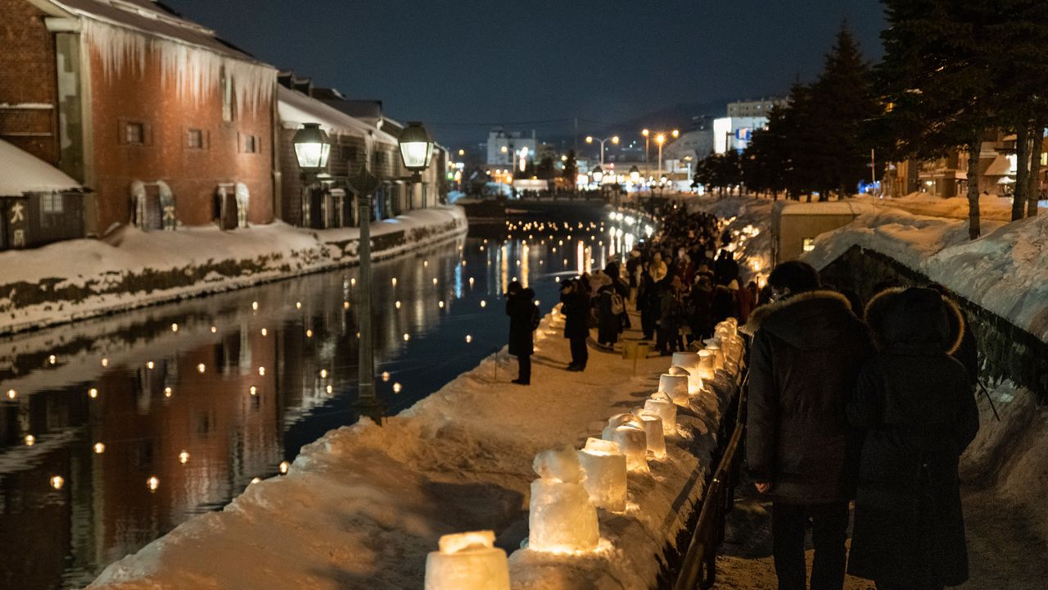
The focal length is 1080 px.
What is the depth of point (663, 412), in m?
9.516
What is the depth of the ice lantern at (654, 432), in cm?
846.1
